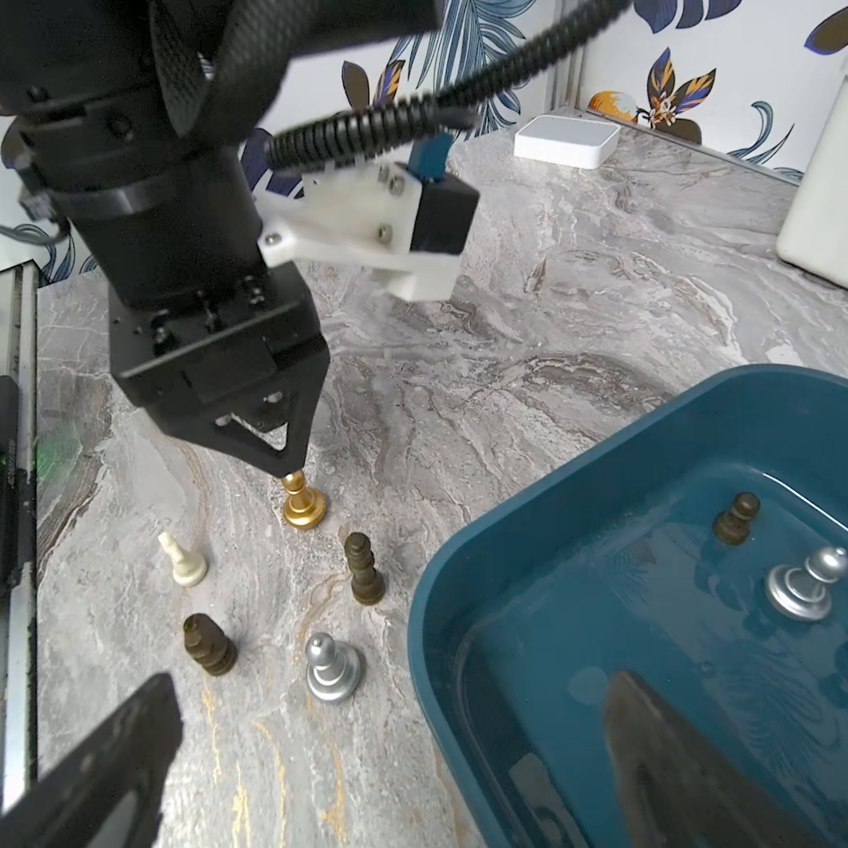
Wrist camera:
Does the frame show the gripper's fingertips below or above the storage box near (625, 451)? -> Below.
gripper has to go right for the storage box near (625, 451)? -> Yep.
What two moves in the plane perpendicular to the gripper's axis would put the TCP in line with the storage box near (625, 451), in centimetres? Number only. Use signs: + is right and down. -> [10.5, 2.4]
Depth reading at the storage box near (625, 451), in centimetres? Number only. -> 22.5
